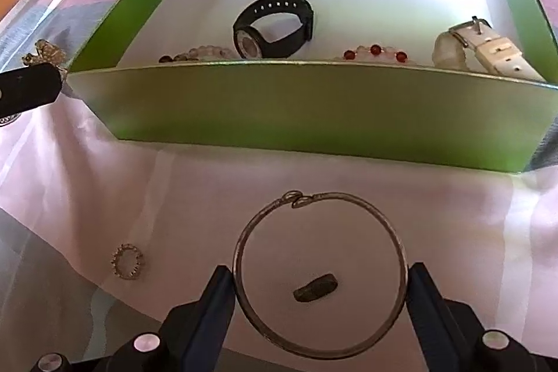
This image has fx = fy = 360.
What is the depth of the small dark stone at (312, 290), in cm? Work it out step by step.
True span ≈ 2.2 cm
Edges: (296, 299), (336, 279)
Span in pixels = √((336 − 296)² + (299 − 279)²) = 45 px
Distance = focal length × true span ÷ span in pixels = 360 × 2.2 ÷ 45 = 17.6 cm
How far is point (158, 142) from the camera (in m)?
0.225
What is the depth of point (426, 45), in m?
0.239
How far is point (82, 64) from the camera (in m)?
0.186
